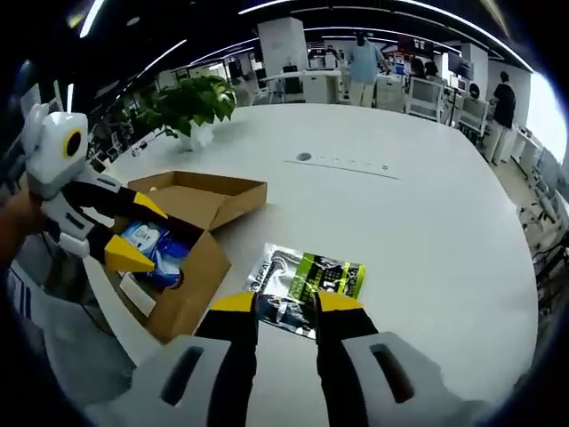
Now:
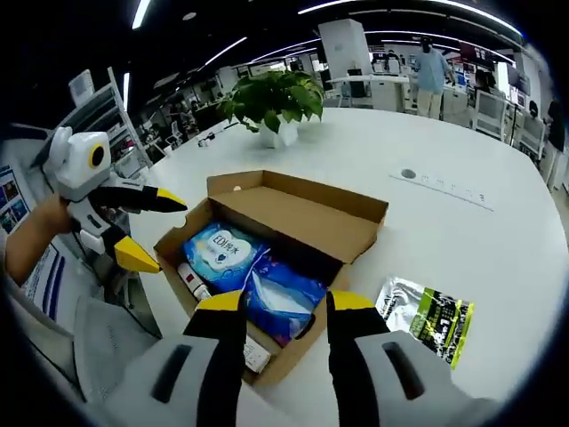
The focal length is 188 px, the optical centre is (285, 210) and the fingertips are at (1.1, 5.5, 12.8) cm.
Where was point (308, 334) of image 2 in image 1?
[183, 286]
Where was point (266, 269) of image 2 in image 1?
[166, 247]
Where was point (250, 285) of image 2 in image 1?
[154, 260]
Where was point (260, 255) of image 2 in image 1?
[161, 237]
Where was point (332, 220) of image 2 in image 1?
[209, 201]
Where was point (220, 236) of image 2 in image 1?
[140, 230]
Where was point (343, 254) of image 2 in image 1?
[205, 224]
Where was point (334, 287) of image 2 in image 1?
[195, 248]
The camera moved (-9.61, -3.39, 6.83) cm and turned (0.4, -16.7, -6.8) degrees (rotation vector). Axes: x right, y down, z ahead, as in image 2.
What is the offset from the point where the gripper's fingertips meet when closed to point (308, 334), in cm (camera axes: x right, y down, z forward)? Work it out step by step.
Match in image 1: (183, 286)
Lens distortion: too large to triangulate
Depth by eye ~ 15.2 cm
Right of the camera ~ 2.3 cm
Down from the camera ~ 12.0 cm
From the fingertips = (right, down, depth) - fingertips = (2.3, 12.0, 15.2) - (1.1, 5.5, 12.8) = (1.2, 6.5, 2.4) cm
Between the fingers? no
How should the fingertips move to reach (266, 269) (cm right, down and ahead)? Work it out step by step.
Match in image 1: (166, 247)
Lens distortion: too large to triangulate
Depth by eye ~ 24.4 cm
Right of the camera ~ -2.6 cm
Down from the camera ~ 8.0 cm
From the fingertips = (right, down, depth) - fingertips = (-2.6, 8.0, 24.4) - (1.1, 5.5, 12.8) = (-3.7, 2.5, 11.6) cm
Between the fingers? no
